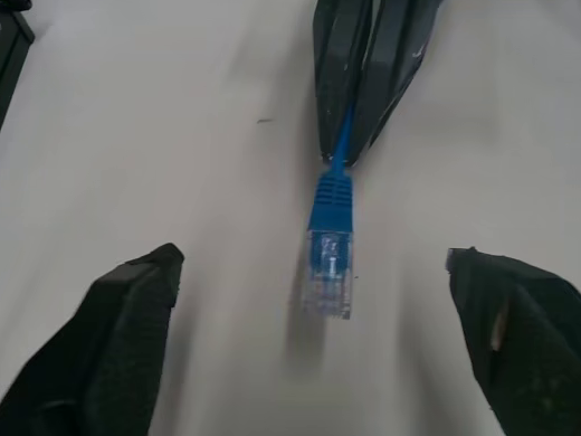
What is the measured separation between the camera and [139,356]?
0.07 m

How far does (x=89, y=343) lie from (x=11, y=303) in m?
0.11

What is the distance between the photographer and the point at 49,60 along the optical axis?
0.23 m

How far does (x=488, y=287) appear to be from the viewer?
83 millimetres

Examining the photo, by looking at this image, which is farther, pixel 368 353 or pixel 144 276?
pixel 368 353

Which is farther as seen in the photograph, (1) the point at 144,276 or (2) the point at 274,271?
(2) the point at 274,271

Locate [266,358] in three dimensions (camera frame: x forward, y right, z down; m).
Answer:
(0.130, -0.007, 0.042)

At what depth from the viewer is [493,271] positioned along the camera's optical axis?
84mm

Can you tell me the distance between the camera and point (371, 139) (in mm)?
130

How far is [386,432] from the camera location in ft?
0.38

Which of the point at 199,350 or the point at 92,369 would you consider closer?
the point at 92,369

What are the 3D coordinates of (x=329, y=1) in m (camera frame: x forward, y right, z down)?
(0.135, 0.012, -0.066)

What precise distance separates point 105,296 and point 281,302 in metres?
0.07

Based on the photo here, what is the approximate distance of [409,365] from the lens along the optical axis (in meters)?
0.12

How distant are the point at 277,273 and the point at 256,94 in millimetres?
86

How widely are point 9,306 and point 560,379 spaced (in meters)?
0.16

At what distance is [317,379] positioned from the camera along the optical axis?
0.411 ft

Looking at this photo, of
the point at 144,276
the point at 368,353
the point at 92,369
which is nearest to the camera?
the point at 92,369

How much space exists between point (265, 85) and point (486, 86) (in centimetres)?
9.1

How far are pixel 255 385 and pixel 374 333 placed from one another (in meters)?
0.04

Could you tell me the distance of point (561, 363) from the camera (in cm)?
6.3

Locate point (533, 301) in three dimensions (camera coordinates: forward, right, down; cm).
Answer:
(7.2, 3.9, 1.4)

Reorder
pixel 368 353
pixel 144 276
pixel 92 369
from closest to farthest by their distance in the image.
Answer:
pixel 92 369 → pixel 144 276 → pixel 368 353
